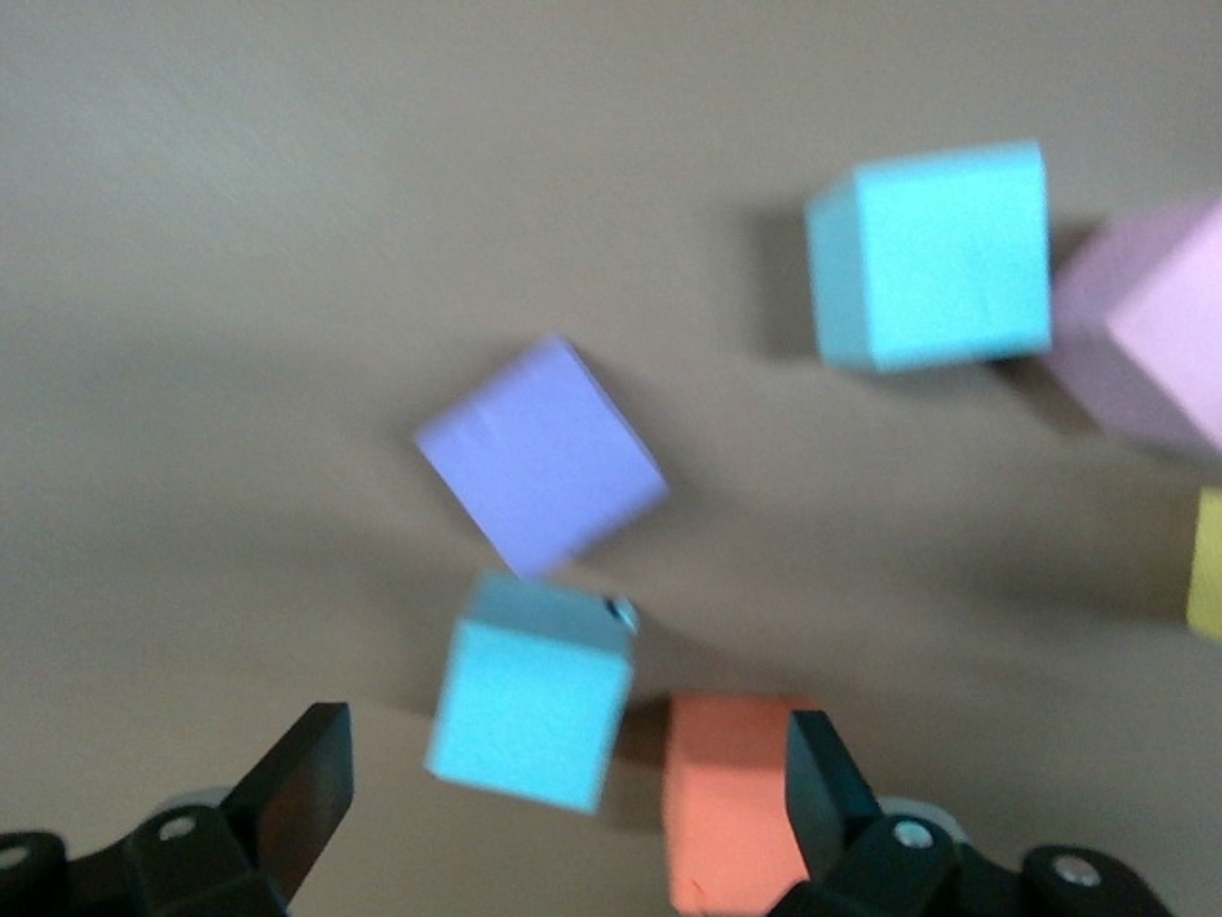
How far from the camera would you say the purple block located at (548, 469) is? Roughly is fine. approx. 244 mm
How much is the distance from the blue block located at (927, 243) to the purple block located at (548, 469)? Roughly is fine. approx. 140 mm
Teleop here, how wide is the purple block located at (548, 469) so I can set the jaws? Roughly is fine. approx. 60 mm
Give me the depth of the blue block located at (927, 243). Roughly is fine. approx. 233 mm
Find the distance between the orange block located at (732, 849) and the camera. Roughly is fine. approx. 265 mm
